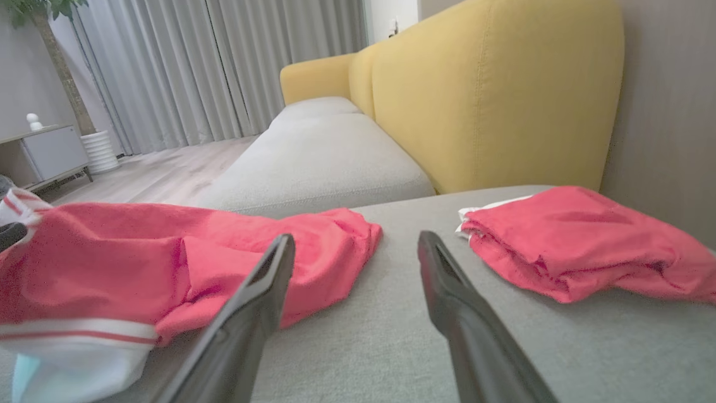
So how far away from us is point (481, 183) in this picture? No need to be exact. Approximately 64 cm.
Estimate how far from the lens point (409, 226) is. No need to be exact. 40 cm, roughly.
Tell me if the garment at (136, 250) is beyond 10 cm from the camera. yes
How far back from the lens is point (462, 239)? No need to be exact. The camera is 35 cm from point (462, 239).
